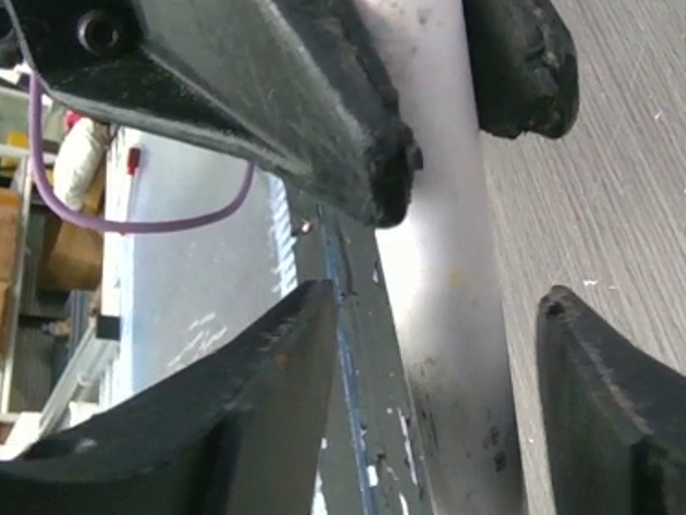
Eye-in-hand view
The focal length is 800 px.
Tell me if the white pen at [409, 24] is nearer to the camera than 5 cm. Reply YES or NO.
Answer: NO.
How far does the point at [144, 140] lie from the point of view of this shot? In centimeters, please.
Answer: About 97.0 cm.
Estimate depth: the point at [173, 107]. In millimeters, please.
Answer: About 117 mm.
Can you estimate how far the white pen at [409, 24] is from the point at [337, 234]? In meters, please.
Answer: About 0.427 m.
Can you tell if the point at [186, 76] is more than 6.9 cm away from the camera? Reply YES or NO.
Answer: YES.
